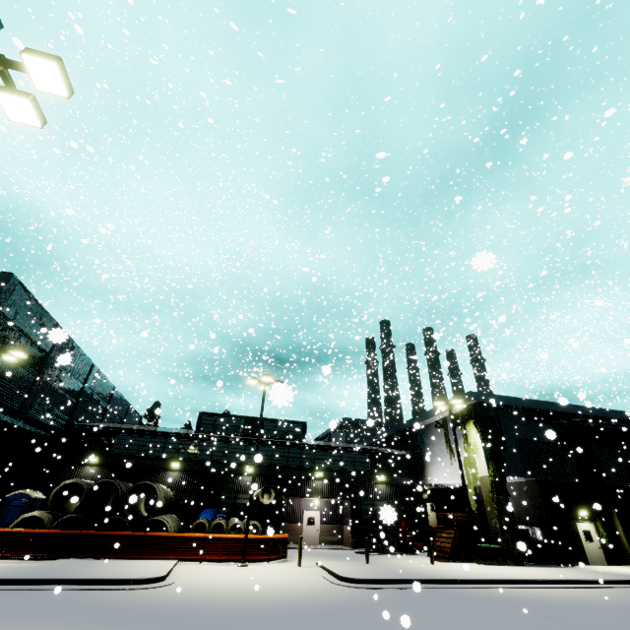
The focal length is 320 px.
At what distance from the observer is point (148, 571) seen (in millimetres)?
13156

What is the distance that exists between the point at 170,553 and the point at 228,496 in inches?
387

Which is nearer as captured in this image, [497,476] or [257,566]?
[257,566]

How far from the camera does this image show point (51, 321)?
25.9 meters

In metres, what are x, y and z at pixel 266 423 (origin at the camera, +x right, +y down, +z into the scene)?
(-4.97, 11.09, 32.12)

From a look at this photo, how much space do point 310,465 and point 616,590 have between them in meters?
19.9

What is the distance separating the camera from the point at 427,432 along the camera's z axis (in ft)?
99.1

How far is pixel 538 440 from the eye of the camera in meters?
24.7

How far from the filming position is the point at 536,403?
2512cm

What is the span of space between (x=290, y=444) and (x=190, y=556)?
516 inches

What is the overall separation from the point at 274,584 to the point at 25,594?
8568mm

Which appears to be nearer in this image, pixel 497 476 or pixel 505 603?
pixel 505 603

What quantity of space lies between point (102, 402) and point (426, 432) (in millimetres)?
37245

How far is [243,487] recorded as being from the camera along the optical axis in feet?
85.6

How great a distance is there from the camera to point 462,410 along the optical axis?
25250mm

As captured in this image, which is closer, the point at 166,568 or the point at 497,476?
the point at 166,568

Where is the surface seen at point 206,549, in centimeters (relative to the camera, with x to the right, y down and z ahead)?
(-574, 1239, 1662)

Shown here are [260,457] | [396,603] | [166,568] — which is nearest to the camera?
[260,457]

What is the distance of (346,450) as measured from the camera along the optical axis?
29.7 meters

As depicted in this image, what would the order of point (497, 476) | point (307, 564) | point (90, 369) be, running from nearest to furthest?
point (307, 564) → point (497, 476) → point (90, 369)

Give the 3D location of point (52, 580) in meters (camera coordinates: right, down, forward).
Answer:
(-9.37, 9.47, 11.25)

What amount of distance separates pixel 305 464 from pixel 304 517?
4499 millimetres

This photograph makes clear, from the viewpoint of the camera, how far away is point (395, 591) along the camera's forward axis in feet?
42.3
